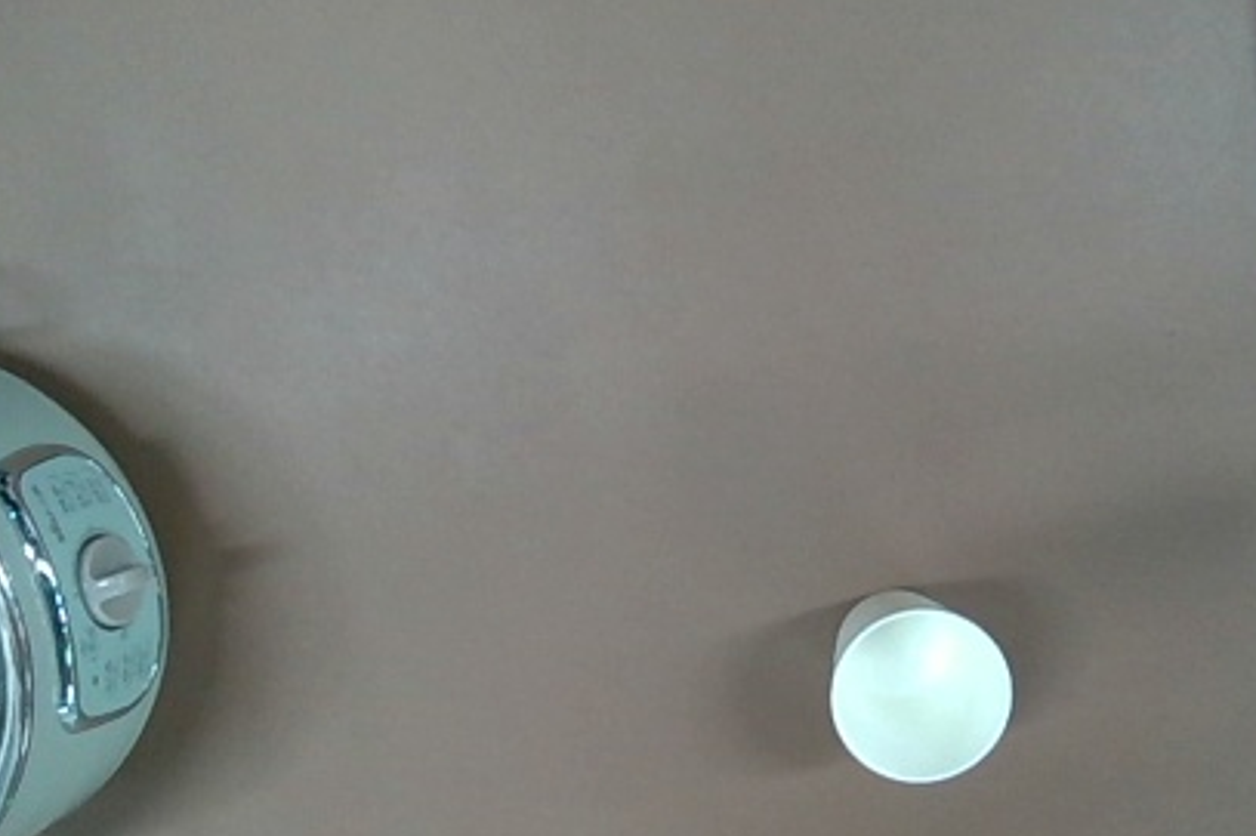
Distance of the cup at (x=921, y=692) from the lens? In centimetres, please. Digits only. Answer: 49.7
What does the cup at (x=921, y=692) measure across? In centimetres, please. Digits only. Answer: 7.7
